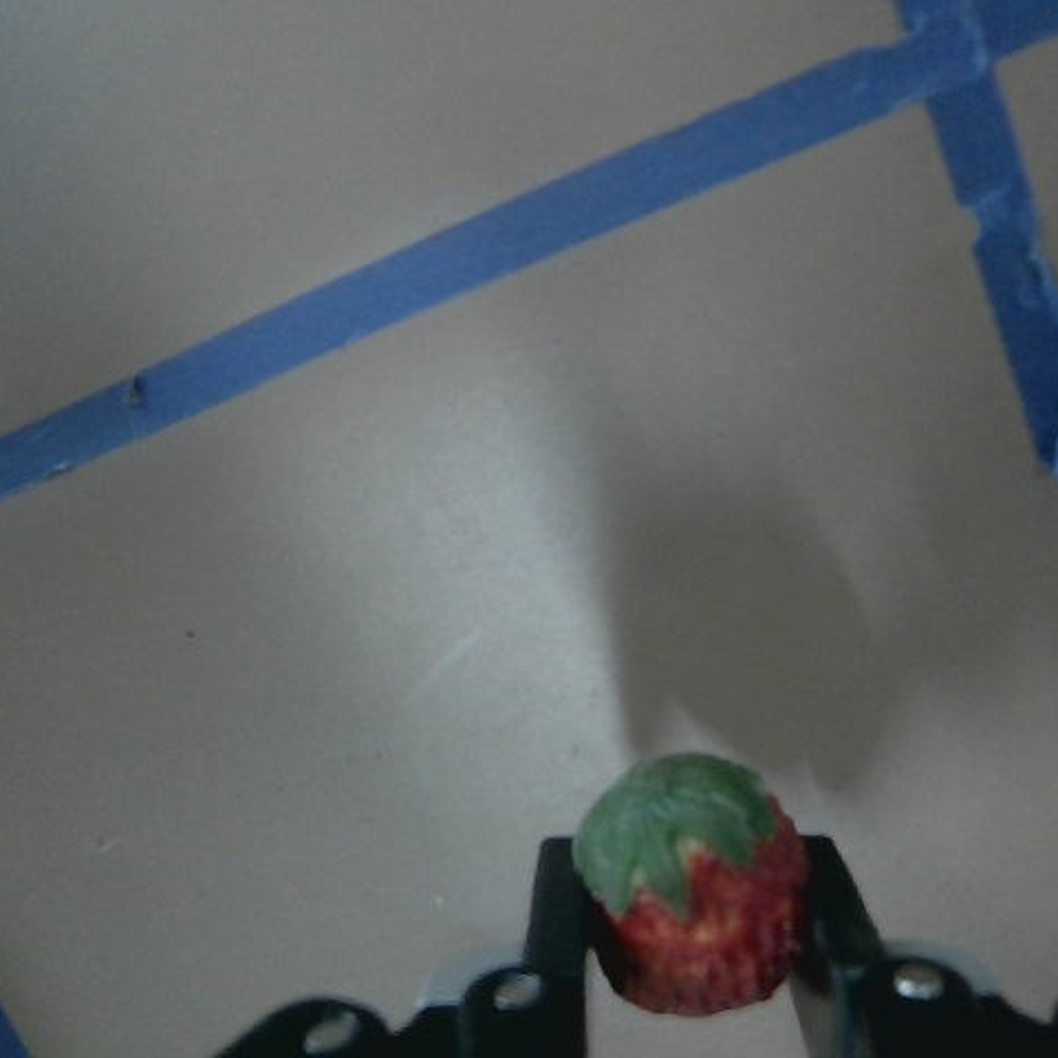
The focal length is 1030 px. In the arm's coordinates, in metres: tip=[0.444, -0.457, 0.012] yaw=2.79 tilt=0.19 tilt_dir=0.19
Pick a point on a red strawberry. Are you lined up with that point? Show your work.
Red strawberry: at (691, 858)
Going straight down, the gripper lands at: (687, 900)
Offset right in the picture ~ 0.004 m
Offset up in the picture ~ 0.024 m
Picture right, in the arm's axes = (cos(yaw), sin(yaw)) = (cos(2.79), sin(2.79)) = (-0.939, 0.344)
Picture up, in the arm's axes = (-sin(yaw), cos(yaw)) = (-0.344, -0.939)
Move = offset right * picture right + offset up * picture up = 0.004 * (-0.939, 0.344) + 0.024 * (-0.344, -0.939) = (-0.012, -0.021) m
New position = tip + move = (0.444, -0.457) + (-0.012, -0.021) = (0.432, -0.478) m
Length of the move = sqrt((-0.012)**2 + (-0.021)**2) = 0.024 m
Lined up (within 0.02 m)? 0.024 >= 0.02, so no
